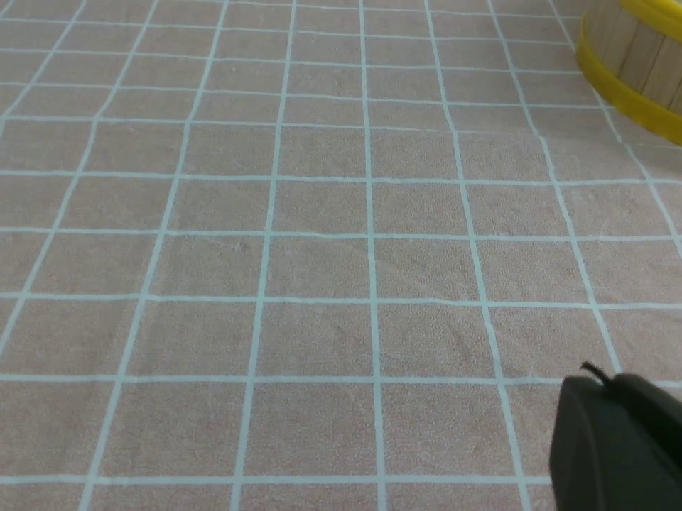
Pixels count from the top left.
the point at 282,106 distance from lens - 0.366m.
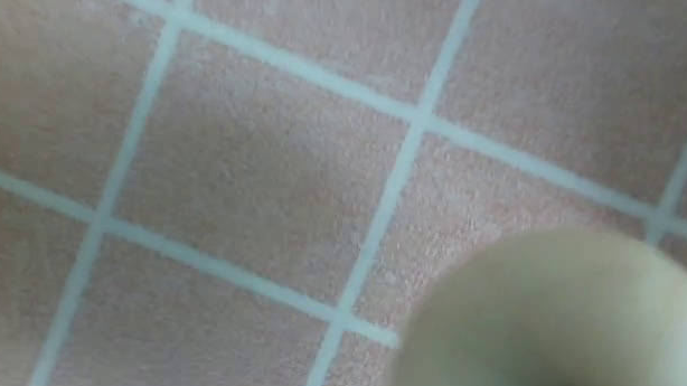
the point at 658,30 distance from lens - 0.217m.
